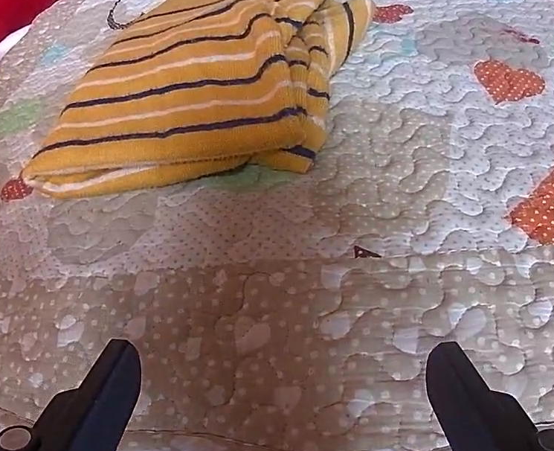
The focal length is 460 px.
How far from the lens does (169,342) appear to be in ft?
0.67

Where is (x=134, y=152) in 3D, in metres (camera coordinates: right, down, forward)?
(-0.085, -0.044, 0.261)

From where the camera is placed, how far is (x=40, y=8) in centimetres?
70.7

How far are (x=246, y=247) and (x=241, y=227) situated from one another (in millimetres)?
16

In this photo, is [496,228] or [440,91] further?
[440,91]

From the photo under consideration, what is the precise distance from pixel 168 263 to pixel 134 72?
153 millimetres

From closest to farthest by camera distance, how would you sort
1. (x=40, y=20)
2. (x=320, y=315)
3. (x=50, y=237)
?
(x=320, y=315)
(x=50, y=237)
(x=40, y=20)

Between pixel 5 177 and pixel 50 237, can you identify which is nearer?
pixel 50 237

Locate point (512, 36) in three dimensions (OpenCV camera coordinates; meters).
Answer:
(0.215, -0.173, 0.351)

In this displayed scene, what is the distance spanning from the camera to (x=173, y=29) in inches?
12.84

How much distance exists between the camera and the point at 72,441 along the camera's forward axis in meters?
0.07

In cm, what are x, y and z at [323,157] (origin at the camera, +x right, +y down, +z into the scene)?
(2.8, -4.2, 27.8)

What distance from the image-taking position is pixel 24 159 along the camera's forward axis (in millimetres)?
353

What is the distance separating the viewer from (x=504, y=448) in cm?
7.2

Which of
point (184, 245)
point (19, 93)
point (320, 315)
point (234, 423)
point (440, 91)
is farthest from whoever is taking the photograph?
point (19, 93)

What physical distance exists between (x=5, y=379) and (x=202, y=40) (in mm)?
247

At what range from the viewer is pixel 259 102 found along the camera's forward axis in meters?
0.26

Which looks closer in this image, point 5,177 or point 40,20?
point 5,177

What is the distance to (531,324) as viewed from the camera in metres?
0.18

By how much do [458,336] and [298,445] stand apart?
8.1 centimetres

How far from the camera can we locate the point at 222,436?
6.78 inches

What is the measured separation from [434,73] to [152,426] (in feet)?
1.00

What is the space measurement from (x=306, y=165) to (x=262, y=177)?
0.092 feet
